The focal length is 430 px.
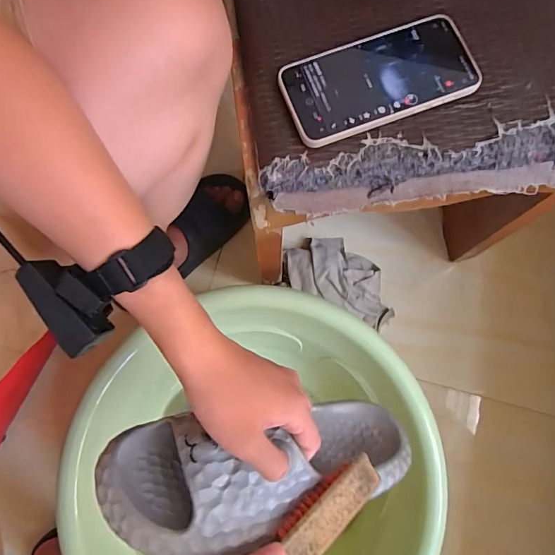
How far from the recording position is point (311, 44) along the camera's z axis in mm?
383

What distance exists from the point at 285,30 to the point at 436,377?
1.913 ft

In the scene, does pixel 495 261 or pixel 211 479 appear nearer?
pixel 211 479

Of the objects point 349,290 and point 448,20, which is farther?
point 349,290

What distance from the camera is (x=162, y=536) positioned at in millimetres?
304

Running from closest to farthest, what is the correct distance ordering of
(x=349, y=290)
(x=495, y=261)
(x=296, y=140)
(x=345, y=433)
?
(x=296, y=140) → (x=345, y=433) → (x=349, y=290) → (x=495, y=261)

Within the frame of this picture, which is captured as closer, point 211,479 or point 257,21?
point 211,479

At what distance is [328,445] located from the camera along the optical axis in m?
0.427

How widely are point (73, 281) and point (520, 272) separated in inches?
30.20

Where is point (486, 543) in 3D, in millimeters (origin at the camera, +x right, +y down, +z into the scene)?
(335, 424, 683)

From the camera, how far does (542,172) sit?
0.402 meters

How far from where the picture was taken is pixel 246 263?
78.2 cm

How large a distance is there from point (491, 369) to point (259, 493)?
55.8 centimetres

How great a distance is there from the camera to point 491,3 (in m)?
0.402

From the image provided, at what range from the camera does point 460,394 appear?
0.723 m

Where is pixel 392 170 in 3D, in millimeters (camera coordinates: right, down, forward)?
(101, -94, 375)

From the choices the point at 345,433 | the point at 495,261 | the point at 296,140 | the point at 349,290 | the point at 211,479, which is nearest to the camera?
the point at 211,479

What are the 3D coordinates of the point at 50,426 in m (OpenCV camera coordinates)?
(-0.384, 0.252, 0.721)

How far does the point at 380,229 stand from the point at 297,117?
46.6cm

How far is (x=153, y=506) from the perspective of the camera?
1.083 feet

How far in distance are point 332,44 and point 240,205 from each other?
0.418 m

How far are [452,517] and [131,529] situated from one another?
1.975 ft

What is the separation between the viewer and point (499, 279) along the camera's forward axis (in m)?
0.777
